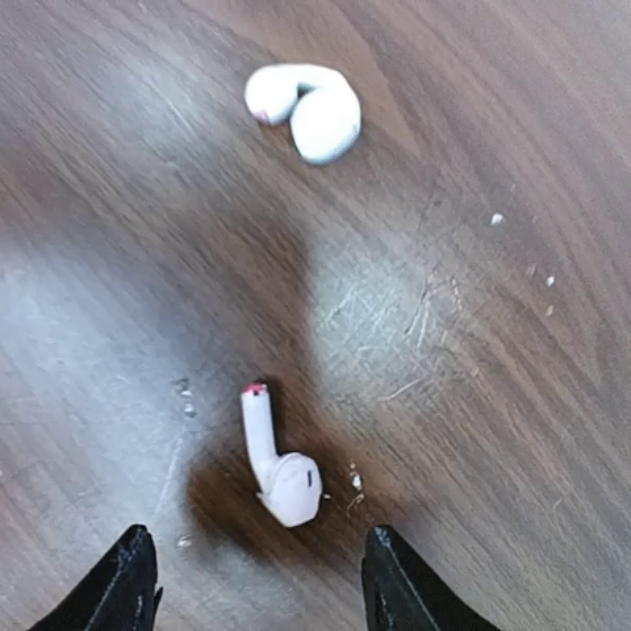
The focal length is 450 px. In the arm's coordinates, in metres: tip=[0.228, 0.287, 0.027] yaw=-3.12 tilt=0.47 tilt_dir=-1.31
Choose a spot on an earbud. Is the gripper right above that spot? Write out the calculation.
Earbud: pixel (326, 115)
Spot straight below the gripper: (266, 525)
Error right in the picture ≈ 0.017 m
Error up in the picture ≈ 0.099 m
Picture right, in the arm's axes = (cos(yaw), sin(yaw)) = (cos(-3.12), sin(-3.12)) = (-1.000, -0.022)
Picture up, in the arm's axes = (-sin(yaw), cos(yaw)) = (0.022, -1.000)
Move = error right × picture right + error up × picture up = 0.017 × (-1.000, -0.022) + 0.099 × (0.022, -1.000) = (-0.015, -0.099) m
New position = tip + move = (0.228, 0.287) + (-0.015, -0.099) = (0.213, 0.188) m
Distance to move = √((-0.015)² + (-0.099)²) = 0.100 m
Lined up (within 0.02 m)? 0.100 ≥ 0.02, so no
